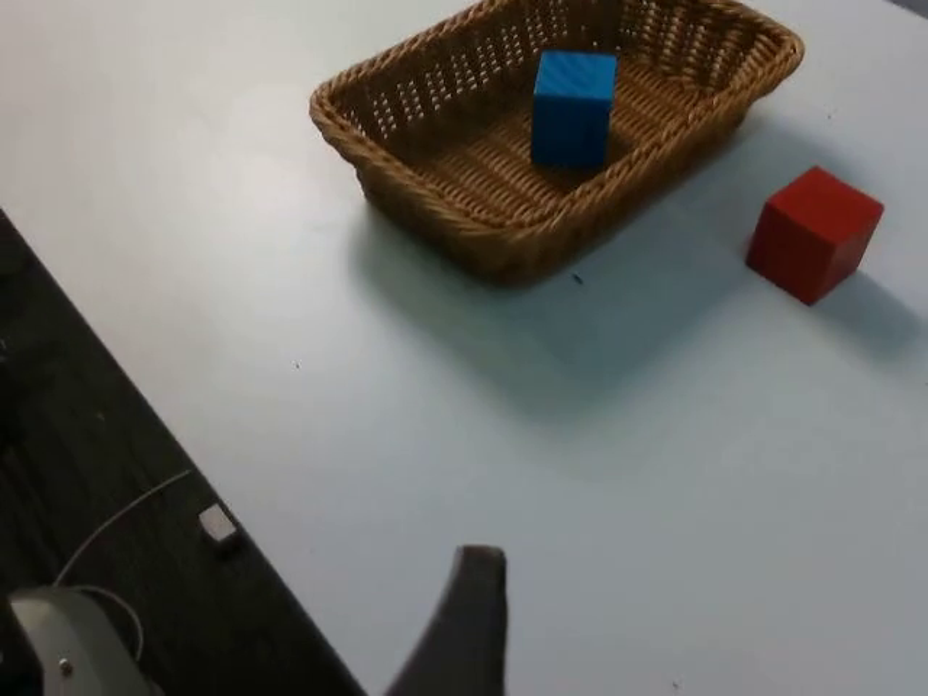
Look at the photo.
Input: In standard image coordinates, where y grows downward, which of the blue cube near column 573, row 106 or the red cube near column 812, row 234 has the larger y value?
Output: the red cube
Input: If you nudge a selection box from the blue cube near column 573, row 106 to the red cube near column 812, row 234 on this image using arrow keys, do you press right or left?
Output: right
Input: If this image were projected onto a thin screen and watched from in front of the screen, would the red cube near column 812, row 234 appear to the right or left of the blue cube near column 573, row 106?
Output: right
